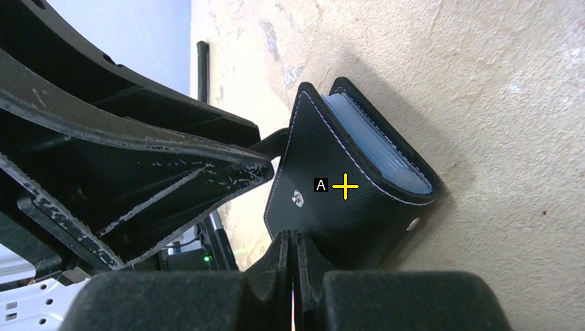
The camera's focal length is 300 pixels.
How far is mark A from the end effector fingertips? 4.7 cm
